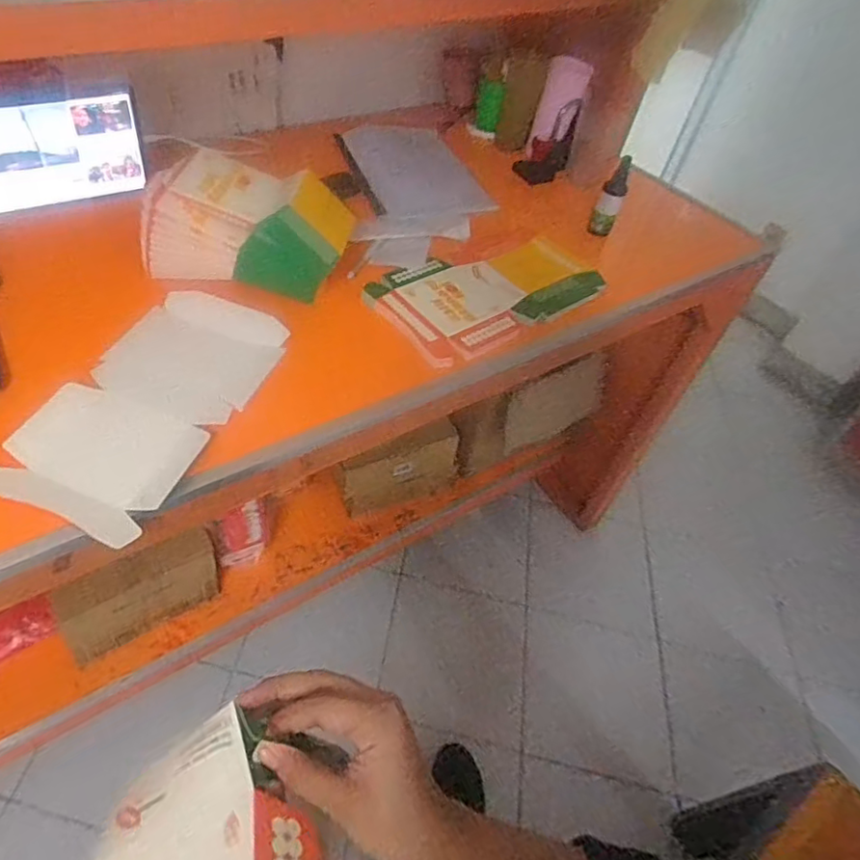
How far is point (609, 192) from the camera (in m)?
0.876
